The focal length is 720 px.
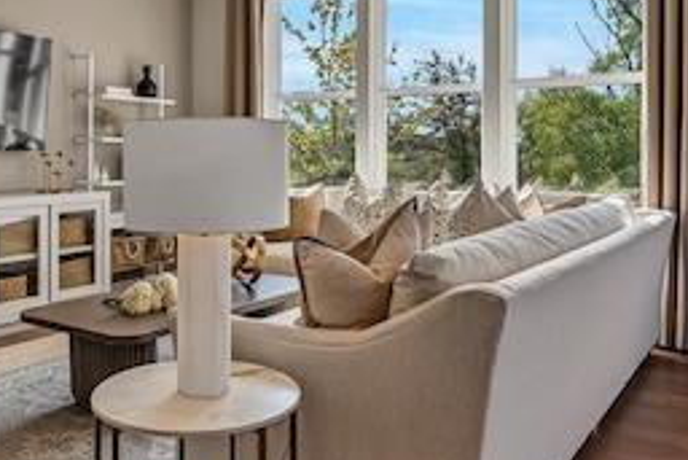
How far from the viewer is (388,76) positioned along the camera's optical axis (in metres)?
5.33

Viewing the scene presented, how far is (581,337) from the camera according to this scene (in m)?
2.42

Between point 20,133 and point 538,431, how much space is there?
372 centimetres

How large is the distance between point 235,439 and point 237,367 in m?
0.27

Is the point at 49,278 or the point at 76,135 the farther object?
the point at 76,135

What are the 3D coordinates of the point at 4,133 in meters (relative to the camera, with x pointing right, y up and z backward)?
(-2.19, 0.63, -4.36)

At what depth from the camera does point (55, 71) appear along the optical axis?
15.8 ft

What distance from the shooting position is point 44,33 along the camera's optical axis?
15.4ft

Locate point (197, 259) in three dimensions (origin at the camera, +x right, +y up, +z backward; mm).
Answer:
(-353, -63, -1676)

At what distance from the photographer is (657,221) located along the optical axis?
350 centimetres

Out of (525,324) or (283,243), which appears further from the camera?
(283,243)

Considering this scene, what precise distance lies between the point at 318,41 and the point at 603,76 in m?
2.14

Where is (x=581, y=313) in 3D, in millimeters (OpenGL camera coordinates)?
(713, -242, -2370)

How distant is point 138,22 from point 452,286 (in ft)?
14.7

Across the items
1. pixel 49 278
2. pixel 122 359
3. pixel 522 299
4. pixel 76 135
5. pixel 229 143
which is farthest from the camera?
pixel 76 135

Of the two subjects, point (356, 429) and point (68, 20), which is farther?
point (68, 20)

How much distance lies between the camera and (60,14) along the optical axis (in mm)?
4779

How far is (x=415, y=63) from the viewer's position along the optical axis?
5.22 m

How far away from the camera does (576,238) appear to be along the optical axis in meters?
2.62

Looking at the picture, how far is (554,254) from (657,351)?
7.48ft

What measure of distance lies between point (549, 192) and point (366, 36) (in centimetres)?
181

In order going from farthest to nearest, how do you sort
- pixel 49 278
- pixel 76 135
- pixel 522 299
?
pixel 76 135, pixel 49 278, pixel 522 299

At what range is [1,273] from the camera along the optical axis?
4.01 m
